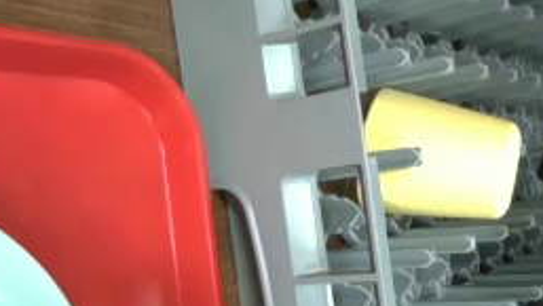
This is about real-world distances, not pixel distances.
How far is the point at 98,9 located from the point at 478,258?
36.8cm

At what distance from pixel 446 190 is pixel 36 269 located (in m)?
0.210

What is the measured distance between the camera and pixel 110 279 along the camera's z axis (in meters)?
0.311

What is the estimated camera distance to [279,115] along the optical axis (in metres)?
0.327

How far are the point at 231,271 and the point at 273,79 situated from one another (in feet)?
0.321

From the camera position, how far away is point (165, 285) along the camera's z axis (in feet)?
1.091

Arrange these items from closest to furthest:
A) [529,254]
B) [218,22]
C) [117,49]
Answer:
1. [117,49]
2. [218,22]
3. [529,254]

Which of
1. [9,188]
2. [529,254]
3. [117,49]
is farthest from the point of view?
[529,254]

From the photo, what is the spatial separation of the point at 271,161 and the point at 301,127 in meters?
0.023

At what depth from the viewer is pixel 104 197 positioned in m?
0.317

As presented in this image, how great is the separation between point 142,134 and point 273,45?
0.074 metres

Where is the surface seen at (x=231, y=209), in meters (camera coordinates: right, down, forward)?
(-0.019, 0.029, 0.347)

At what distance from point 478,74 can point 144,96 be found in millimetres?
314

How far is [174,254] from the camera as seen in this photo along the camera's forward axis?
338mm

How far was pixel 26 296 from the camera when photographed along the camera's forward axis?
10.47 inches

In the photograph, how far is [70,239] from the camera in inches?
11.83

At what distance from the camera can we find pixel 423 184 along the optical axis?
36.8cm

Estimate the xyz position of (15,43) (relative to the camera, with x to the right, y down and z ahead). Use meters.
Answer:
(-0.095, -0.041, 0.281)

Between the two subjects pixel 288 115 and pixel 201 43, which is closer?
pixel 288 115

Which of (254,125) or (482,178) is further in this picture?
(482,178)

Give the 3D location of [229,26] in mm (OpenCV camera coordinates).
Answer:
(-19, -61, 345)

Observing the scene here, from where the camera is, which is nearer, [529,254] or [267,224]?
[267,224]

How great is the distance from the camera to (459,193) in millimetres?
367
